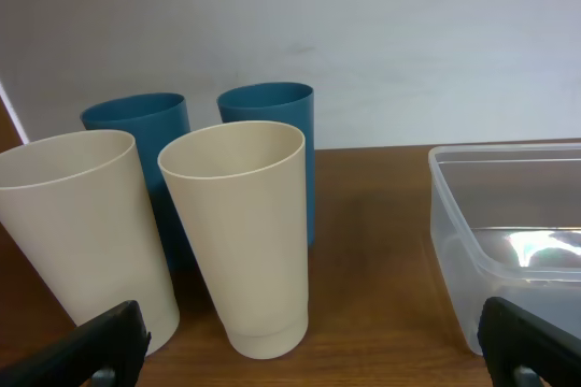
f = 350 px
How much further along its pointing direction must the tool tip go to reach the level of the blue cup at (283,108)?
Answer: Along the tool axis, the blue cup at (283,108) sits beyond the tool tip by 217 mm.
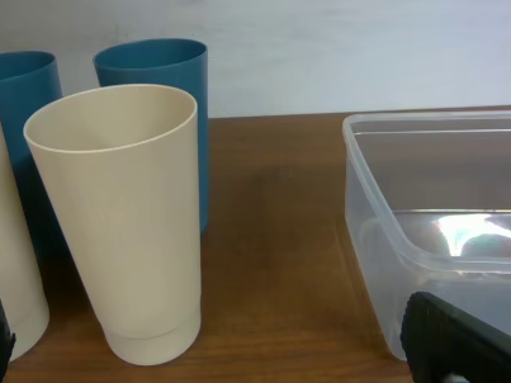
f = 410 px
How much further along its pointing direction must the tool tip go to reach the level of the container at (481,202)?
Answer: Along the tool axis, the container at (481,202) sits beyond the tool tip by 259 mm.
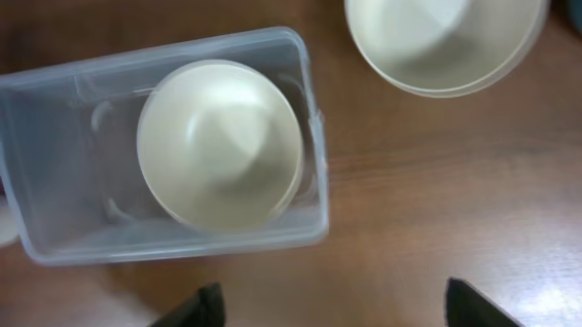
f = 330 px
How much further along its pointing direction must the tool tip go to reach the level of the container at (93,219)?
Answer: Along the tool axis, the container at (93,219) sits beyond the tool tip by 276 mm.
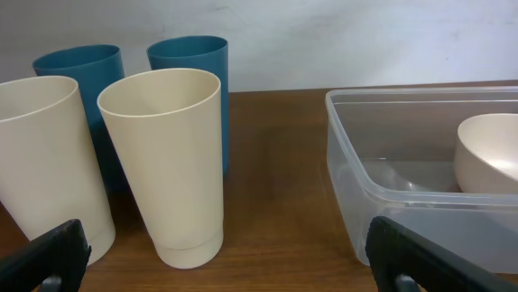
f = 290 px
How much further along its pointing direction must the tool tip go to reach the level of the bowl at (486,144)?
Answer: Along the tool axis, the bowl at (486,144) sits beyond the tool tip by 229 mm.
